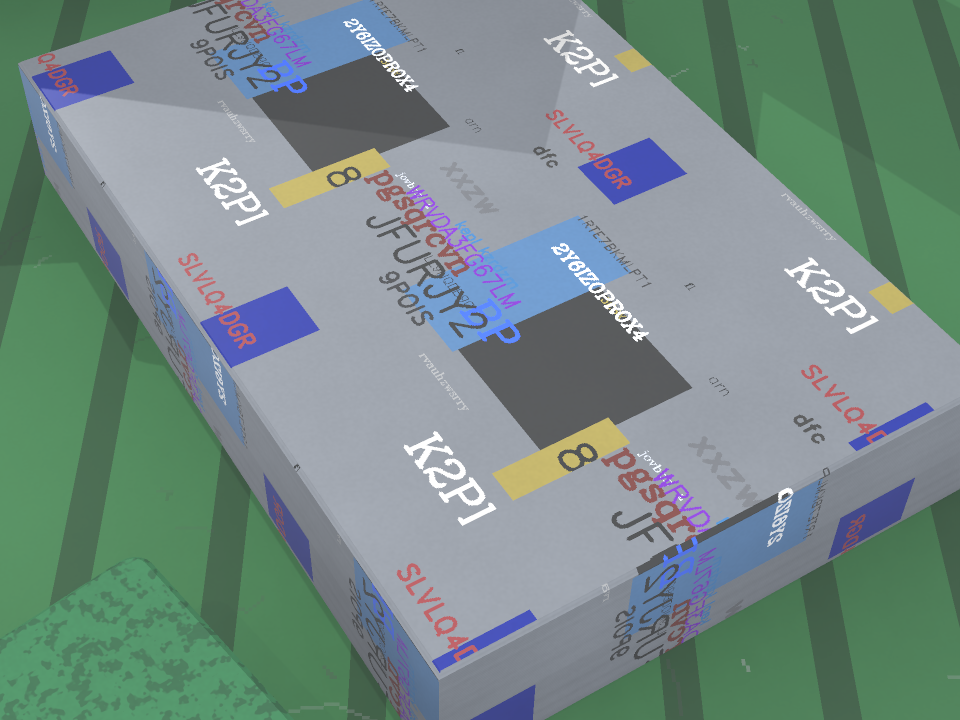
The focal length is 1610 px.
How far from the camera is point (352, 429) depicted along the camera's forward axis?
258 millimetres

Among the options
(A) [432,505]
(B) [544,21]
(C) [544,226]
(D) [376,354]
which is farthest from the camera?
(B) [544,21]

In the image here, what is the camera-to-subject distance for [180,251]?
28.5cm

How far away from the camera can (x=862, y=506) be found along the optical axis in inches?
10.67

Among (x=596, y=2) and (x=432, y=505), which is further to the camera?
(x=596, y=2)

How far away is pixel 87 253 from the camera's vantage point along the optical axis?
328 millimetres

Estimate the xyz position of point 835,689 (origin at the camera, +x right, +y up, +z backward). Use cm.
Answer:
(5.8, -5.4, -26.3)

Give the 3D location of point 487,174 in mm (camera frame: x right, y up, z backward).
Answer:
(1, 35, -300)

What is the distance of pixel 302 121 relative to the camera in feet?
1.01

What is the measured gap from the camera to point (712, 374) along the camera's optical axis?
0.877 feet

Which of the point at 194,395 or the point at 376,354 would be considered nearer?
the point at 376,354

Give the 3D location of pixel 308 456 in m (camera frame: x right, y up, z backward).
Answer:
(-0.027, -0.015, -0.255)

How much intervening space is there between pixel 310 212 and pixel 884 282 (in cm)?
10.3

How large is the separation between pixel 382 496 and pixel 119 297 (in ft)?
0.32

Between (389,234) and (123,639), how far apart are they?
90mm

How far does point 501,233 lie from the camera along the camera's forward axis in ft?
0.95

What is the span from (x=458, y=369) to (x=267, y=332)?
33mm

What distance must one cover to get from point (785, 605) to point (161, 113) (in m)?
0.15

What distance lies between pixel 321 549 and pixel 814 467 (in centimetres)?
8.0

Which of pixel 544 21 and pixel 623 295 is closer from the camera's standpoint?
pixel 623 295

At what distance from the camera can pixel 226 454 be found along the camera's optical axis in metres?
0.29

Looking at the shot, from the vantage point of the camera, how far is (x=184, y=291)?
278mm

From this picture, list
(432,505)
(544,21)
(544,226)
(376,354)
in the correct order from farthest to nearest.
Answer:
(544,21), (544,226), (376,354), (432,505)
